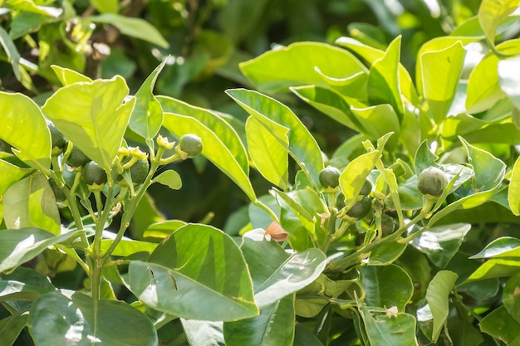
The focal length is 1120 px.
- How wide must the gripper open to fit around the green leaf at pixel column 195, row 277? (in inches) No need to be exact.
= 2
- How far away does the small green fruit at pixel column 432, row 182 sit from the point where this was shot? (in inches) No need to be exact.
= 27
